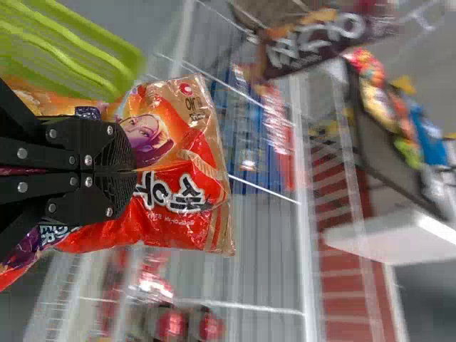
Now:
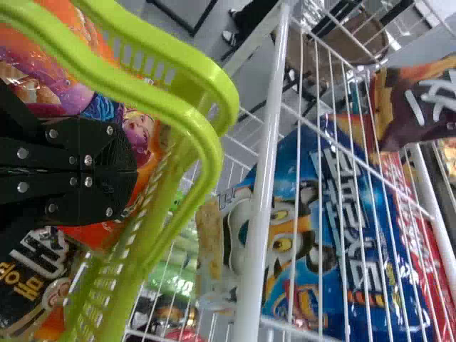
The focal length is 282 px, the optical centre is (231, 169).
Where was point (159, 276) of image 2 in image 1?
hidden
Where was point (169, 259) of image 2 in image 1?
hidden
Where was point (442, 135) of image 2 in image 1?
[288, 72]
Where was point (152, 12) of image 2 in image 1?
out of view
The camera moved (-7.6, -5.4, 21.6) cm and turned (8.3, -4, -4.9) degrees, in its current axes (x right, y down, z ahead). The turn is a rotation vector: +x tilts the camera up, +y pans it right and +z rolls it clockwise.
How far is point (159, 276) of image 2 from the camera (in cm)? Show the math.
In image 1: hidden, so can't triangulate
Depth ≈ 61.3 cm
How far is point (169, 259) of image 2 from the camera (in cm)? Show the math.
In image 1: hidden, so can't triangulate
Depth ≈ 63.4 cm
